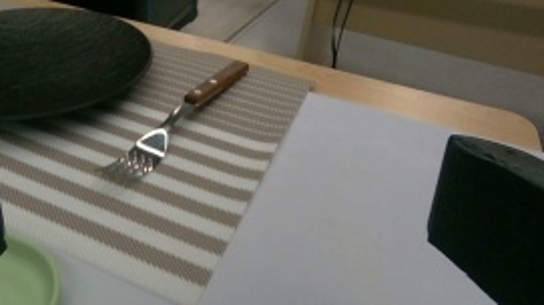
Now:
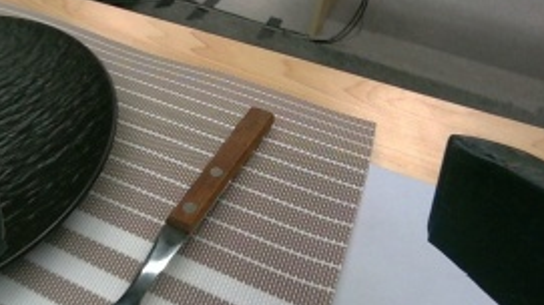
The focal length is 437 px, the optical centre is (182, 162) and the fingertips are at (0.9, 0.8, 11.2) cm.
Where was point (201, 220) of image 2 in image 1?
[204, 99]
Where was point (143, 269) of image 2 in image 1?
[174, 113]
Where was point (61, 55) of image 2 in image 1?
[115, 28]
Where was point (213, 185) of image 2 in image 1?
[212, 86]
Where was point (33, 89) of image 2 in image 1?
[97, 45]
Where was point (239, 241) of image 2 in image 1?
[227, 117]
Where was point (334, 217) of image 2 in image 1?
[283, 110]
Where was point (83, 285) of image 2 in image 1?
[131, 130]
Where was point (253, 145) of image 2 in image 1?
[236, 76]
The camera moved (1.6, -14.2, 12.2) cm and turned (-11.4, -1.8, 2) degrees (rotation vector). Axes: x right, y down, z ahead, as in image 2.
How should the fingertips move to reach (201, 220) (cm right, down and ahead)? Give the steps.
Match in image 1: (204, 99)
Lens distortion: small
Corrected for the turn = (204, 99) rotated by (11.4, 1.8, -2) degrees = (215, 5)
Shift in y = 5 − 220 = -215 px
Pixels from centre = 5 − 162 = -157 px
Depth = (focal length × move down − pixels from centre × move ahead) ÷ shift = (437 × (-14.2) − (-157) × 12.2) ÷ (-215) = (-6205.4 − (-1915.4)) ÷ (-215) = -4290 ÷ (-215) = 20.0 cm
Right of the camera = (x − centre x) × depth ÷ focal length = (201 − 182) × 20.0 ÷ 437 = 0.9 cm
Down from the camera = (y − centre y) × depth ÷ focal length = (220 − 162) × 20.0 ÷ 437 = 2.7 cm
From the fingertips = (right, down, depth) − fingertips = (0.9, 2.7, 20.0) − (0.9, 0.8, 11.2) = (0.0, 1.9, 8.8) cm
Between the fingers? no
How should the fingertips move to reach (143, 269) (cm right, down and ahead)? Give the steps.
Match in image 1: (174, 113)
Lens distortion: small
Corrected for the turn = (174, 113) rotated by (11.4, 1.8, -2) degrees = (184, 22)
Shift in y = 22 − 269 = -247 px
Pixels from centre = 22 − 162 = -140 px
Depth = (focal length × move down − pixels from centre × move ahead) ÷ shift = (437 × (-14.2) − (-140) × 12.2) ÷ (-247) = (-6205.4 − (-1708)) ÷ (-247) = -4497.4 ÷ (-247) = 18.2 cm
Right of the camera = (x − centre x) × depth ÷ focal length = (143 − 182) × 18.2 ÷ 437 = -1.6 cm
Down from the camera = (y − centre y) × depth ÷ focal length = (269 − 162) × 18.2 ÷ 437 = 4.5 cm
From the fingertips = (right, down, depth) − fingertips = (-1.6, 4.5, 18.2) − (0.9, 0.8, 11.2) = (-2.5, 3.7, 7.0) cm
Between the fingers? no
